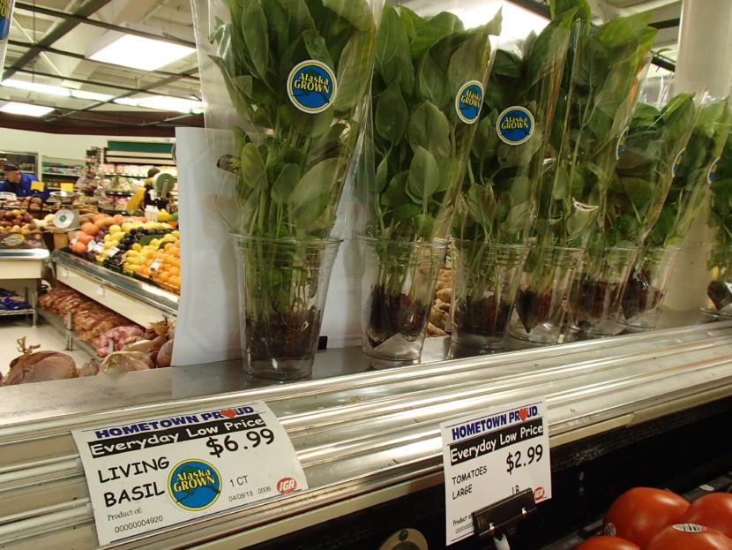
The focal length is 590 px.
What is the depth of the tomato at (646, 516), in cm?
51.5
